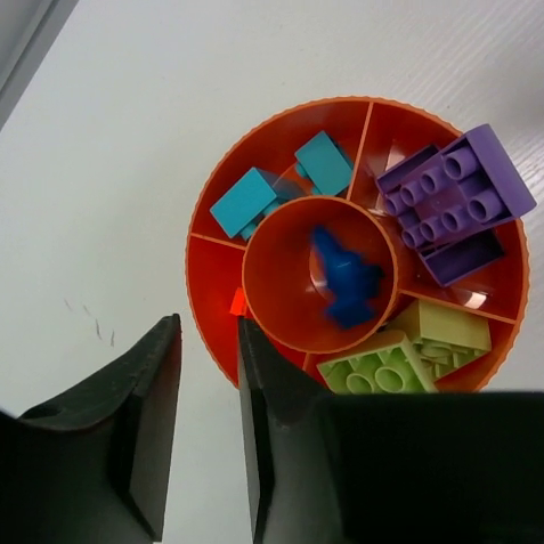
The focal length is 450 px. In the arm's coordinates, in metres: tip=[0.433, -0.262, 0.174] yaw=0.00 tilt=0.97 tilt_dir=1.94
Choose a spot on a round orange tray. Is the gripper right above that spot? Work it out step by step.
Round orange tray: pixel (376, 130)
Where the gripper would land: (273, 312)
Error right in the image ≈ 0.043 m
Error up in the image ≈ 0.080 m
Image right, in the arm's axes = (cos(yaw), sin(yaw)) = (cos(0.00), sin(0.00)) = (1.000, 0.000)
Image up, in the arm's axes = (-sin(yaw), cos(yaw)) = (0.000, 1.000)
Move = error right × image right + error up × image up = 0.043 × (1.000, 0.000) + 0.080 × (0.000, 1.000) = (0.043, 0.080) m
Target = tip + move = (0.433, -0.262) + (0.043, 0.080) = (0.476, -0.182) m
Distance to move = √(0.043² + 0.080²) = 0.091 m
Lined up (within 0.02 m)? 0.091 ≥ 0.02, so no
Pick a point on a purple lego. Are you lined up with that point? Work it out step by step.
Purple lego: pixel (457, 191)
Where the gripper would land: (273, 312)
Error right in the image ≈ 0.074 m
Error up in the image ≈ 0.046 m
Image right, in the arm's axes = (cos(yaw), sin(yaw)) = (cos(0.00), sin(0.00)) = (1.000, 0.000)
Image up, in the arm's axes = (-sin(yaw), cos(yaw)) = (0.000, 1.000)
Move = error right × image right + error up × image up = 0.074 × (1.000, 0.000) + 0.046 × (0.000, 1.000) = (0.074, 0.046) m
Target = tip + move = (0.433, -0.262) + (0.074, 0.046) = (0.507, -0.216) m
Distance to move = √(0.074² + 0.046²) = 0.087 m
Lined up (within 0.02 m)? 0.087 ≥ 0.02, so no
